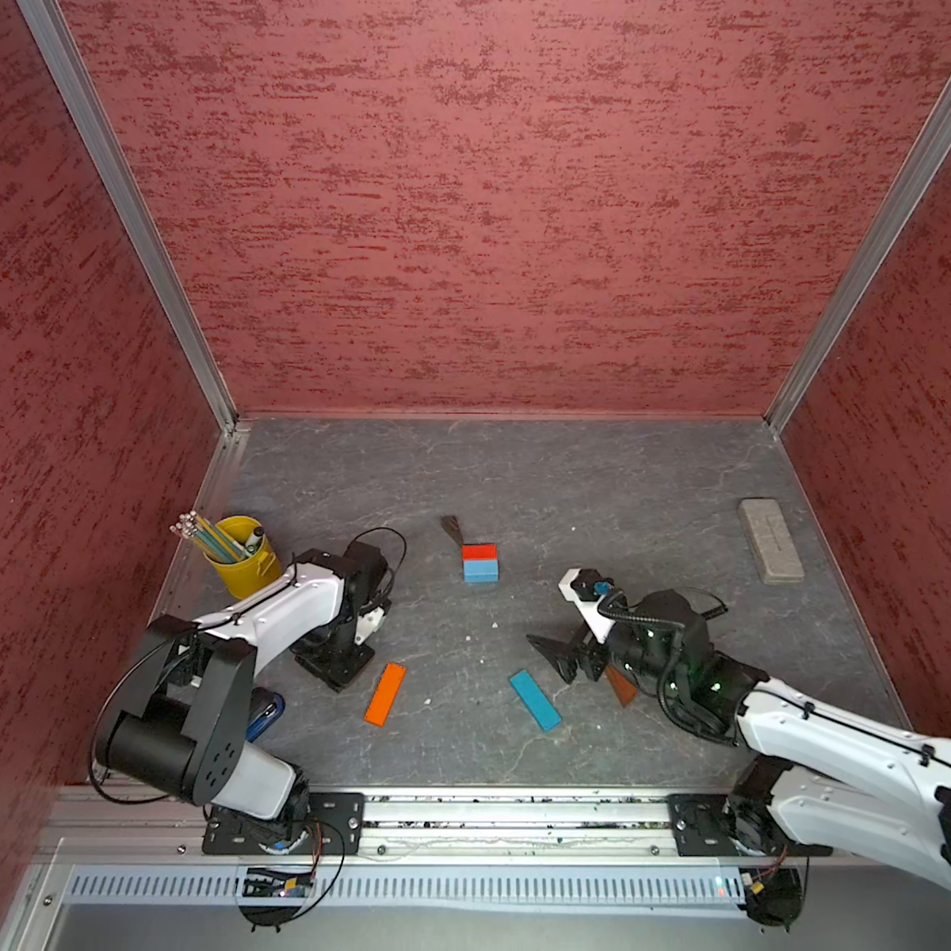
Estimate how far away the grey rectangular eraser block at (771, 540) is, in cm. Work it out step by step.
Actual span ≈ 16.1 cm
Endpoints: (756, 499), (786, 582)
Apparent span = √((786 − 756)² + (582 − 499)²) = 88 px
Focal length ≈ 570 px
Depth = focal length × actual span ÷ apparent span = 570 × 16.1 ÷ 88 = 104.3 cm
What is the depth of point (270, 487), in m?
1.116
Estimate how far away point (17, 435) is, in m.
0.697
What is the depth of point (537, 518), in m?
1.075
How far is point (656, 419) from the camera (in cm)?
126.4
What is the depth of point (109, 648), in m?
0.888
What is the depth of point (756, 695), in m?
0.595
